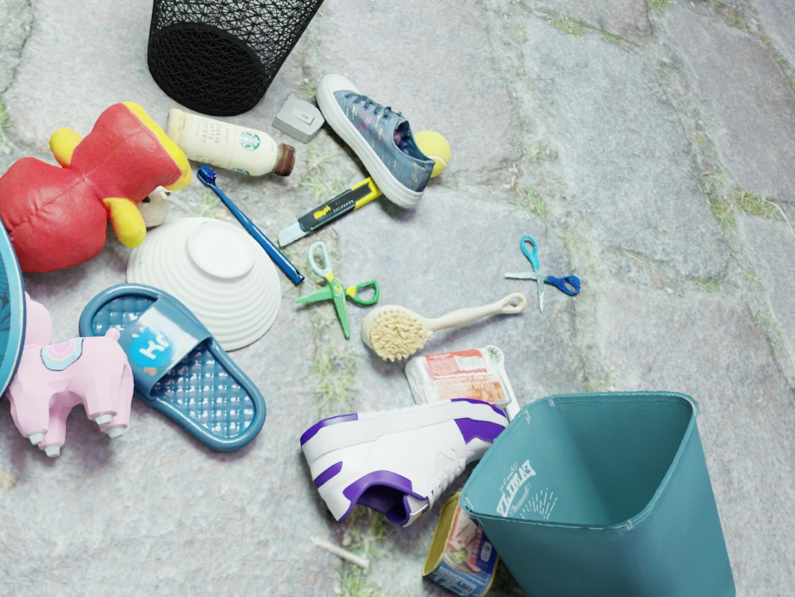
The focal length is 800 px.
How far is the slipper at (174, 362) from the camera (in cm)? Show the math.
Edge pixels: (105, 289), (247, 445)
True size across the view ~ 21.0 cm
Size in the image = sqrt((247 - 105)**2 + (445 - 289)**2) = 211 px
Distance = focal length * true size / size in the image = 800 * 21.0 / 211 = 79.6 cm
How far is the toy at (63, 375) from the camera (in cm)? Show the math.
Edge pixels: (48, 312), (48, 456)
True size across the view ~ 13.4 cm
Size in the image = 456 - 312 = 144 px
Distance = focal length * true size / size in the image = 800 * 13.4 / 144 = 74.4 cm
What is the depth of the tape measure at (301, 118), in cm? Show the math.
Edge pixels: (280, 108), (319, 130)
True size across the view ~ 6.1 cm
Size in the image = sqrt((319 - 280)**2 + (130 - 108)**2) = 45 px
Distance = focal length * true size / size in the image = 800 * 6.1 / 45 = 108.4 cm
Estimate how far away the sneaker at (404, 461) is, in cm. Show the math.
Edge pixels: (301, 451), (509, 422)
True size across the view ~ 21.9 cm
Size in the image = sqrt((509 - 301)**2 + (451 - 422)**2) = 210 px
Distance = focal length * true size / size in the image = 800 * 21.9 / 210 = 83.4 cm
